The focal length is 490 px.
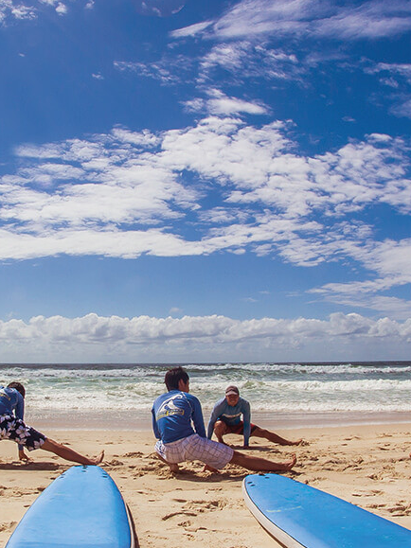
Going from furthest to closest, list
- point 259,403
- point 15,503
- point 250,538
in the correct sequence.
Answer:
point 259,403 > point 15,503 > point 250,538

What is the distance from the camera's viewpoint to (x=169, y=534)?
3245 millimetres

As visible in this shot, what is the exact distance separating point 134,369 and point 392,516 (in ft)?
125

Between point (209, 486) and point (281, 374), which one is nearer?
point (209, 486)

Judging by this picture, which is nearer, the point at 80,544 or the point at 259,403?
the point at 80,544

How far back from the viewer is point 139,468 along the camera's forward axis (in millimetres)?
5618

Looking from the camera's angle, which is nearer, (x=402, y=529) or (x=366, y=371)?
(x=402, y=529)

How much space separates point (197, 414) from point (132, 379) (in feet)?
66.2

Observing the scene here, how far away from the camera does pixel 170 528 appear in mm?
3370

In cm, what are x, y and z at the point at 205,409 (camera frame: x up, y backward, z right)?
(-339, -1195, 1)

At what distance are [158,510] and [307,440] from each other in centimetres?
443

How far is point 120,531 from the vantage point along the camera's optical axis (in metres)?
2.85

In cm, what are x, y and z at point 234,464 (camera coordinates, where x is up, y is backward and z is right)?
(-207, -515, 31)

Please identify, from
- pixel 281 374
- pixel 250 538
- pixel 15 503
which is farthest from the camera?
pixel 281 374

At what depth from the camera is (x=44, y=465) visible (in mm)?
5943

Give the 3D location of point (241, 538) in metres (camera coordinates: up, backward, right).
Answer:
(-1.77, -3.14, 0.24)

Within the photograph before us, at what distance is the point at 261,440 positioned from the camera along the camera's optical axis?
7.68 m

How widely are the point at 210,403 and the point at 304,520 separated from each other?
10.4 metres

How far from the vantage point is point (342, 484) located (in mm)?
4724

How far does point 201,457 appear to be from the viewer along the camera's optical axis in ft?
16.2

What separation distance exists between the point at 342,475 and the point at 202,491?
1682 millimetres

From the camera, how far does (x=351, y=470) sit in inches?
212

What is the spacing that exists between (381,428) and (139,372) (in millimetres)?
26320
